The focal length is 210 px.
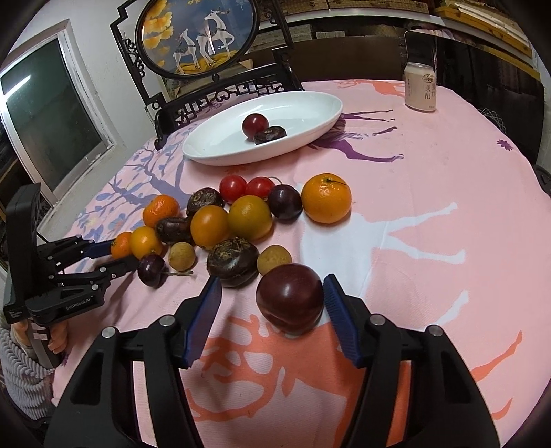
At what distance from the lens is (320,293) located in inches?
4.25

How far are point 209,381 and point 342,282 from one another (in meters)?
0.11

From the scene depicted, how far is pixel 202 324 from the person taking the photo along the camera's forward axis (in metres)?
0.08

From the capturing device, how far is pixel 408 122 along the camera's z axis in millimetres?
247

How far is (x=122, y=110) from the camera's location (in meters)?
0.96

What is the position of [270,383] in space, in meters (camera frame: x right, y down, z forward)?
(-0.001, 0.093, 0.099)

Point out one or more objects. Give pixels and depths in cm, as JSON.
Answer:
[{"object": "dark carved chair", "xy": [219, 97], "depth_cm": 45.9}, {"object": "drink can", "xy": [419, 86], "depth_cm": 24.0}, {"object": "dark red plum", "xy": [290, 298], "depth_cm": 10.2}]

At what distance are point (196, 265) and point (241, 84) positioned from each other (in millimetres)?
461

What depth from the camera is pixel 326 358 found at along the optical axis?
0.10 m

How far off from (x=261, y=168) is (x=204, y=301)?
0.19 meters

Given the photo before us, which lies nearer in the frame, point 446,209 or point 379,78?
point 446,209

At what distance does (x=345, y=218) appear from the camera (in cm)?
16.8

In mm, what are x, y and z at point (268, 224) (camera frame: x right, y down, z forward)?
(-3, 0, 167)

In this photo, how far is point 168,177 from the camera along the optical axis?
0.30 m

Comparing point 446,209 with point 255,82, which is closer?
point 446,209

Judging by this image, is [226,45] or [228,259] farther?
[226,45]

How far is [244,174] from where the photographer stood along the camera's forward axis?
249 mm

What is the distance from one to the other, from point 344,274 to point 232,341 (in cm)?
8.7
